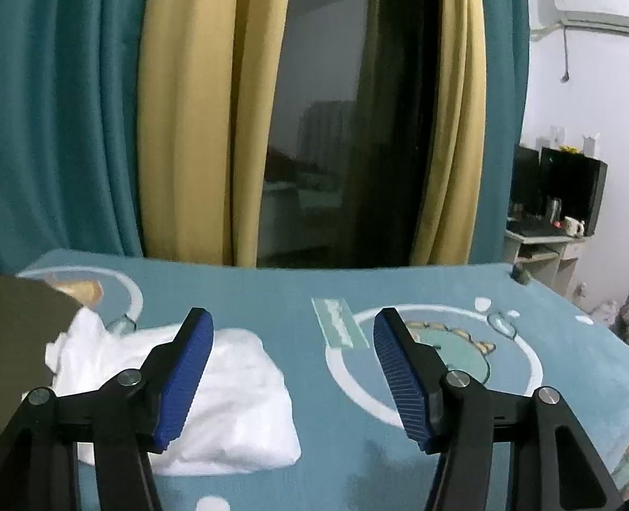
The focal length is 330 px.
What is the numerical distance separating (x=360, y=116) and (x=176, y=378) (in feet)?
4.182

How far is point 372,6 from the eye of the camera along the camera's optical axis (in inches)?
40.49

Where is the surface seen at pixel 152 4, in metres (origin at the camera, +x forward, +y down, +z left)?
(0.459, -0.496, 0.317)

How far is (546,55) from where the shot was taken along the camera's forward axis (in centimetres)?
149.8

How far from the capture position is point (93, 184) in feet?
1.715

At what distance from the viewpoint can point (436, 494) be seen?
4.7 cm

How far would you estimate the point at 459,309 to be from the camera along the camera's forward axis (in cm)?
58.0

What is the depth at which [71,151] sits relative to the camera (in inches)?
19.27

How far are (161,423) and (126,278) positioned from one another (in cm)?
55.8

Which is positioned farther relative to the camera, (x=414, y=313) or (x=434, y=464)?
(x=414, y=313)

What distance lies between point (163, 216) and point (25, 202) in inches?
12.40

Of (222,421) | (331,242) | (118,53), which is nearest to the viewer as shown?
(222,421)

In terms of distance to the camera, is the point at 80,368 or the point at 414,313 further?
the point at 414,313

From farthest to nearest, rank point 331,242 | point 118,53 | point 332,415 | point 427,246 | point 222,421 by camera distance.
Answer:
point 331,242
point 427,246
point 118,53
point 332,415
point 222,421

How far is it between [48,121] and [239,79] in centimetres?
40.8

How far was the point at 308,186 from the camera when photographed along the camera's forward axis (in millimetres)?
1242

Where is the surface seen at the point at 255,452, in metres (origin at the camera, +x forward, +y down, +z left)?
(0.229, 0.159, 0.044)

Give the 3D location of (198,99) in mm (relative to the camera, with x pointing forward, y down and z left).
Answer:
(554, -295, 219)

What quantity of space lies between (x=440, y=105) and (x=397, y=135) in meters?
0.255

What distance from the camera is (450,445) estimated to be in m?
0.058

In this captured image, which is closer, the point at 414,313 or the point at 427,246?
the point at 414,313

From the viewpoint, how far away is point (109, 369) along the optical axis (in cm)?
26.0

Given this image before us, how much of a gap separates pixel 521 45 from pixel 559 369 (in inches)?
63.82
